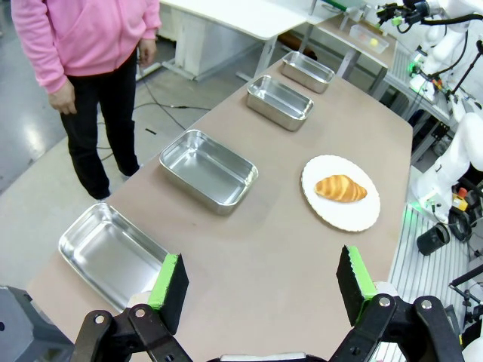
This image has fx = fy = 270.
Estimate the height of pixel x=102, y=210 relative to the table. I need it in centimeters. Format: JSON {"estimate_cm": 4.7}
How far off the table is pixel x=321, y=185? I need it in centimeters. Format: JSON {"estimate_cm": 2.7}
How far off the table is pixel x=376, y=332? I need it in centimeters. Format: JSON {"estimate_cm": 40.2}
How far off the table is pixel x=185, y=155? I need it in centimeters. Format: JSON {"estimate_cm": 1.8}
